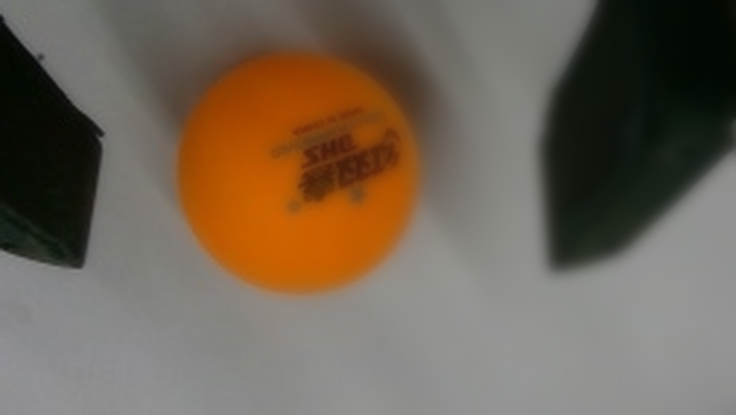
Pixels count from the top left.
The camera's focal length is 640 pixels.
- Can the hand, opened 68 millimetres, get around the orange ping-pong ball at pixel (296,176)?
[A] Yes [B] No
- [A] Yes
